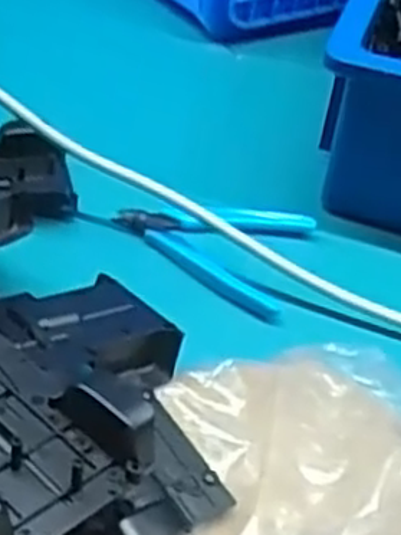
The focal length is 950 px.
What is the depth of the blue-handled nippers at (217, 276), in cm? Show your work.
Edges: (112, 218), (315, 228)
Actual size ≈ 11.8 cm
Size in pixels = √((315 - 112)² + (228 - 218)²) = 203 px
Distance from the camera = focal length · actual size / size in pixels = 950 · 11.8 / 203 = 55.2 cm
